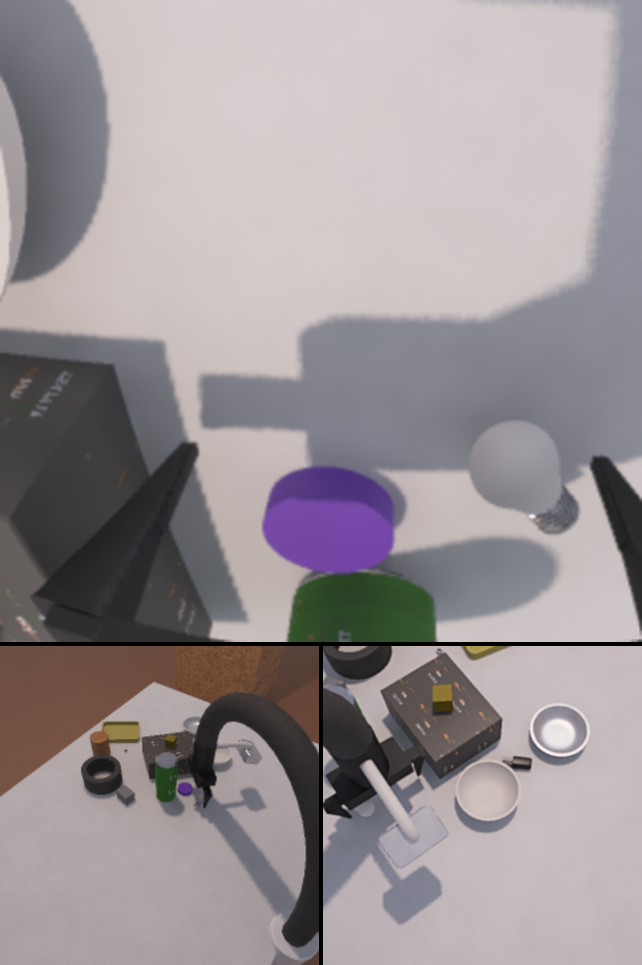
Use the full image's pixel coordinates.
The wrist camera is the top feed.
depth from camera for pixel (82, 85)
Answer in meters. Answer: 0.114 m
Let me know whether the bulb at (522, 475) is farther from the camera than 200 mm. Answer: no
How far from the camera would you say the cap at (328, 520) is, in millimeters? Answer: 158 mm
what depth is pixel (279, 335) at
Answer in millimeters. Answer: 141 mm
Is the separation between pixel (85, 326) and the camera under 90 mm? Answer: no
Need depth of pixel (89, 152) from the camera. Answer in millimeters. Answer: 123 mm
